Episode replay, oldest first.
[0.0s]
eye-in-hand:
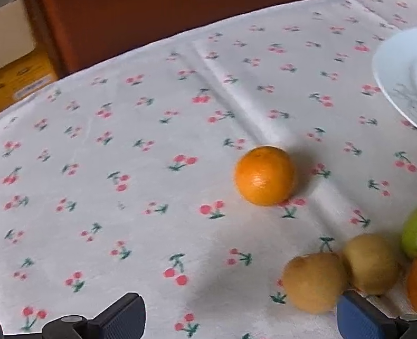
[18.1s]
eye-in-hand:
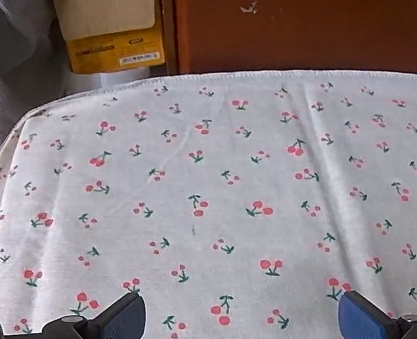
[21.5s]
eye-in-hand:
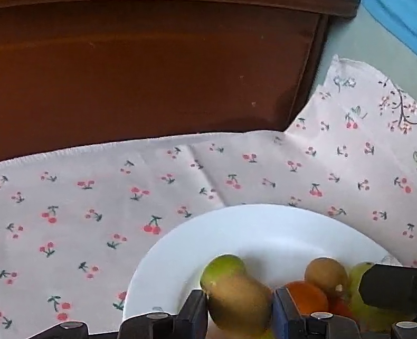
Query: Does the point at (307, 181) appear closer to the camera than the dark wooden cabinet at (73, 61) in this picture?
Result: no
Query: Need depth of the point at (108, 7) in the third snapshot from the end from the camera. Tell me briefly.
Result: Around 12.6 inches.
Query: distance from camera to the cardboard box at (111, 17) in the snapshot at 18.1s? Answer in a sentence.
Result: It's roughly 17.6 inches from the lens.
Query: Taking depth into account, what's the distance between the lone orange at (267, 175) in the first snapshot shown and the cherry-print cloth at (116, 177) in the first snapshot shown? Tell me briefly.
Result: About 4.0 inches.
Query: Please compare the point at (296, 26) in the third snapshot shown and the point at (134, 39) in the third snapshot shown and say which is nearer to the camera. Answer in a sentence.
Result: It looks like the point at (134, 39) in the third snapshot shown is nearer.
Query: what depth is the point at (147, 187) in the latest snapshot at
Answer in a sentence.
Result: That's 12.4 inches.
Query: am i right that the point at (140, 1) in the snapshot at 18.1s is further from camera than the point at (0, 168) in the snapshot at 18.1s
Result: yes
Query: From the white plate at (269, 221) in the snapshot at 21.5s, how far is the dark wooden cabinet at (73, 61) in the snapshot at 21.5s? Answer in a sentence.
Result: I'd say 7.6 inches.
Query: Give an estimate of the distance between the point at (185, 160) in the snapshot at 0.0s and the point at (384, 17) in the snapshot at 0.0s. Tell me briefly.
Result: About 10.6 inches, straight-line.
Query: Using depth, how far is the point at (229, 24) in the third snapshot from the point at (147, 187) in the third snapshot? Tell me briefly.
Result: Estimated: 6.0 inches.
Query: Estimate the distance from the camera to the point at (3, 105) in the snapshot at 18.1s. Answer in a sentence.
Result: It's 17.0 inches away.
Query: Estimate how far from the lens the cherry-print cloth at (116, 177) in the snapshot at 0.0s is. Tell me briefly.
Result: Depth: 9.8 inches.
